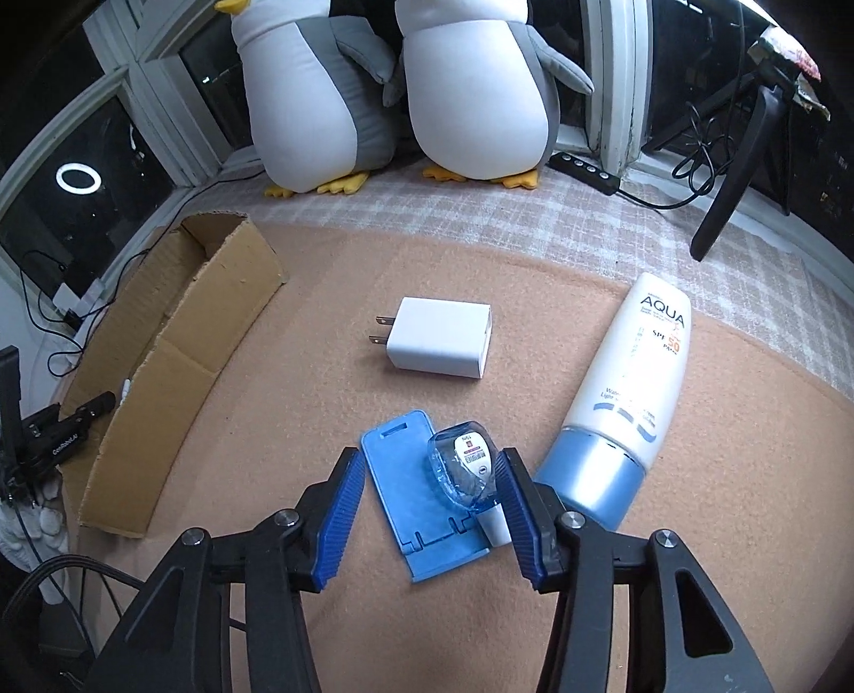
Input: Suppose a toy car drives from the AQUA sunscreen tube straight to the photo's left side. Does it have to cross the middle of the photo?
Output: Yes
Input: If you listed the objects in the order a Hebrew reader scans a line, which comes first, the AQUA sunscreen tube or the white charger?
Output: The AQUA sunscreen tube
